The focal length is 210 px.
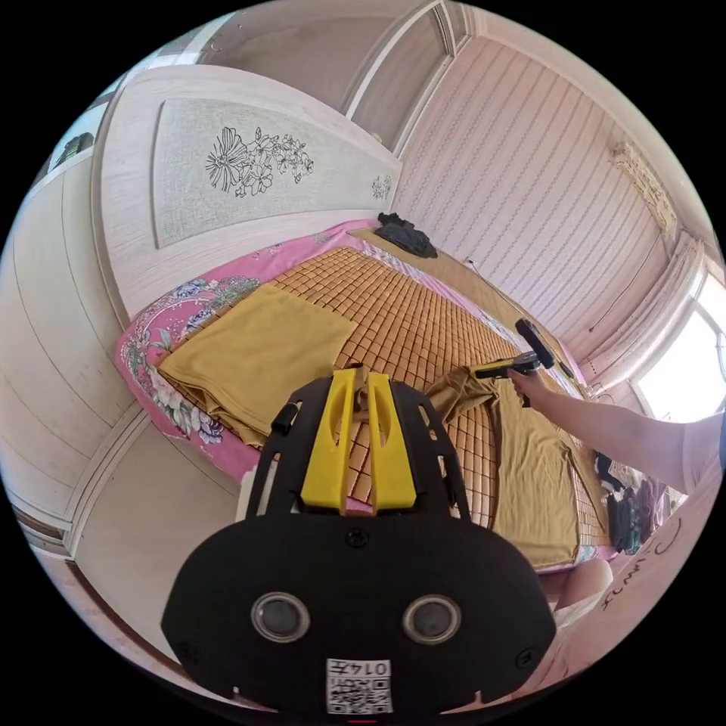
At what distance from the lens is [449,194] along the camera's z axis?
1.387 m

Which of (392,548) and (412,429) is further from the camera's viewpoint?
(412,429)

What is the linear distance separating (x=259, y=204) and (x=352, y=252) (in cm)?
45.9

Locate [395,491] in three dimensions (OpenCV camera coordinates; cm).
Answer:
(0.9, 3.9, 6.2)

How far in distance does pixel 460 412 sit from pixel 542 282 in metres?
2.052

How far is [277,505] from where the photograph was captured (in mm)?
56

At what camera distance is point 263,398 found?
0.295 metres

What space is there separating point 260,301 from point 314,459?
1.438 ft

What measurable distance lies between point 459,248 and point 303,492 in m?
2.181

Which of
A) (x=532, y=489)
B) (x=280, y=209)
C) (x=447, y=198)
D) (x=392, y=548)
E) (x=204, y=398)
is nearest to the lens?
(x=392, y=548)

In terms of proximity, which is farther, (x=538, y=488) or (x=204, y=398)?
(x=538, y=488)

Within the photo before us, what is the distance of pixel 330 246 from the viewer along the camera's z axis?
797 mm

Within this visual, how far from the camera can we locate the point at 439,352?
1.917ft

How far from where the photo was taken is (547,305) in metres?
1.607

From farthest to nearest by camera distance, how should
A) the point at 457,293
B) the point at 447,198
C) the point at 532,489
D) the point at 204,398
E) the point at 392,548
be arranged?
1. the point at 447,198
2. the point at 457,293
3. the point at 532,489
4. the point at 204,398
5. the point at 392,548

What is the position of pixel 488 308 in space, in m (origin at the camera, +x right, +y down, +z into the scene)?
(0.732, -0.368, 1.112)

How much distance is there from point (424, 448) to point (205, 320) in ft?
1.547

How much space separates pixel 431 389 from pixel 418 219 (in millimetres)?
1876

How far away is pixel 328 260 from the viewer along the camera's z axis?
70.6 centimetres

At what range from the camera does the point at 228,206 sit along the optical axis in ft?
1.229

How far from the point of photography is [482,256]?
163.3 centimetres

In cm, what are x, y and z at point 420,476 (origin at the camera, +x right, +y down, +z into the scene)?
(1.9, 3.6, 6.7)

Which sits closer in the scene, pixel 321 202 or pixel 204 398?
pixel 204 398
